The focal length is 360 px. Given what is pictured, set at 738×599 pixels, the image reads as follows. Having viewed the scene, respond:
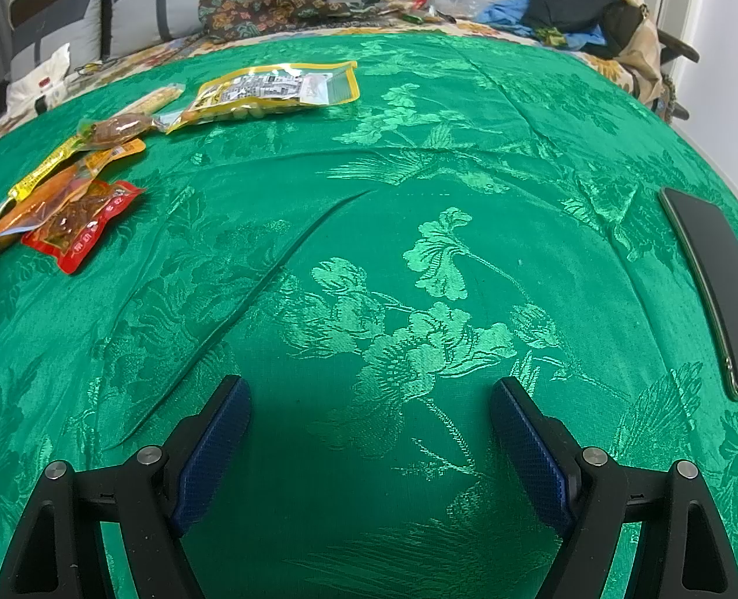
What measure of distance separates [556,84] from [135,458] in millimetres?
459

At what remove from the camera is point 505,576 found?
0.268ft

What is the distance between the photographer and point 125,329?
5.31 inches

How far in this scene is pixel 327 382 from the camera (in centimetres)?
12.4

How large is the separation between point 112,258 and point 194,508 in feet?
0.51

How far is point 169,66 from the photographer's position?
1.257ft

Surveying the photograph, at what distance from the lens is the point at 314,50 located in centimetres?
35.9

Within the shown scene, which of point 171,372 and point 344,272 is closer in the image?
point 171,372

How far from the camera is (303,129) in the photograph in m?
0.23

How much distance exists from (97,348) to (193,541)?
0.316ft

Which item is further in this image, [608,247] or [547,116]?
[547,116]

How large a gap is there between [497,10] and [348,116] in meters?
1.10

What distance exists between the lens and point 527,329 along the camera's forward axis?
134 millimetres

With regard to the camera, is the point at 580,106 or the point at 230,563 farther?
the point at 580,106

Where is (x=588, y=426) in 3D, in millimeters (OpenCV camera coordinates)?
(81, 47, 109)

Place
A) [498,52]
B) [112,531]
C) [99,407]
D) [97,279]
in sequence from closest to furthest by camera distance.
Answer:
1. [112,531]
2. [99,407]
3. [97,279]
4. [498,52]

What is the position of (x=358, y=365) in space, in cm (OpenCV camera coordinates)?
(-0.4, 2.4, 12.7)

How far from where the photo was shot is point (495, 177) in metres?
0.19

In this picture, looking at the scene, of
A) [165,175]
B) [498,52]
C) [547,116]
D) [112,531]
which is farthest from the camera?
[498,52]

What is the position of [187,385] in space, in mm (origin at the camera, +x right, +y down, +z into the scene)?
(-68, 33, 121)

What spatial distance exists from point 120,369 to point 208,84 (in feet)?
0.88

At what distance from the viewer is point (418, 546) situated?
9.0cm

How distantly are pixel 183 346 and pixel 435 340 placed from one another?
0.326ft
